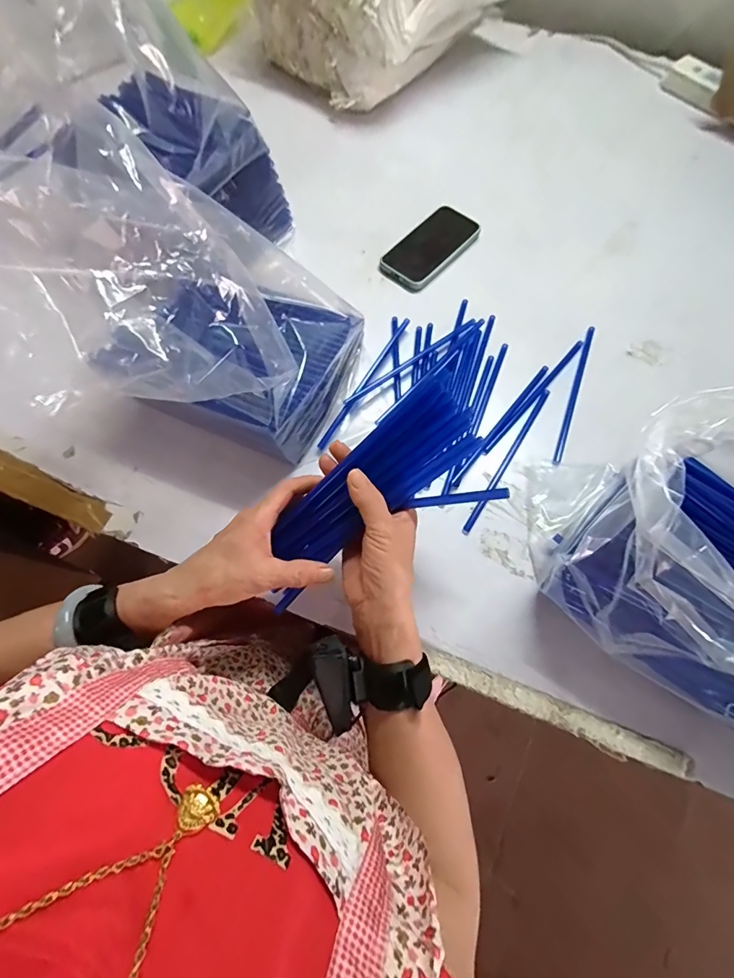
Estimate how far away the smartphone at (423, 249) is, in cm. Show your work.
Opposite edges: (393, 281), (465, 216)
Actual size across the view ≈ 14.4 cm
Size in pixels = sqrt((465 - 393)^2 + (281 - 216)^2) = 97 px
Focal length ≈ 420 px
Depth = focal length * actual size / size in pixels = 420 * 14.4 / 97 = 62.4 cm
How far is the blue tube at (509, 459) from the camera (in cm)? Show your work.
Opposite edges: (547, 390), (464, 534)
Actual size across the view ≈ 20.1 cm
Size in pixels = sqrt((547 - 464)^2 + (534 - 390)^2) = 166 px
Depth = focal length * actual size / size in pixels = 420 * 20.1 / 166 = 50.9 cm
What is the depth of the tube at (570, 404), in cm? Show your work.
Opposite edges: (590, 327), (555, 465)
Actual size across the view ≈ 18.2 cm
Size in pixels = sqrt((590 - 555)^2 + (465 - 327)^2) = 142 px
Depth = focal length * actual size / size in pixels = 420 * 18.2 / 142 = 53.8 cm
